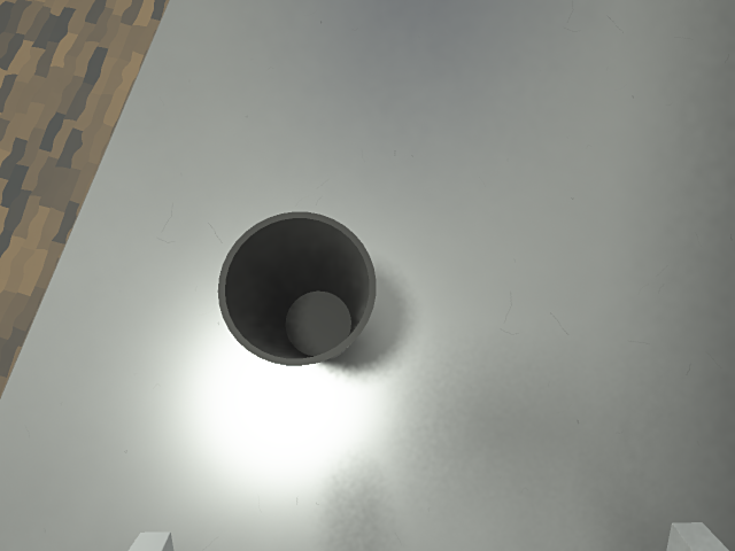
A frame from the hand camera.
Between pixel <249, 116> and the cup at <296, 288>, the lens is nearest to the cup at <296, 288>.
The camera sees pixel <699, 503> at a depth of 31.2 centimeters.
Between pixel <354, 280> and pixel <395, 482>, the object deeper in the scene is pixel <395, 482>.
The direct distance between the cup at <296, 288> and pixel <221, 402> works out to 8.5 centimeters.
The depth of pixel <454, 456> is 31.7 centimeters.
The range from the camera to pixel <221, 402> is 32.3 centimeters.
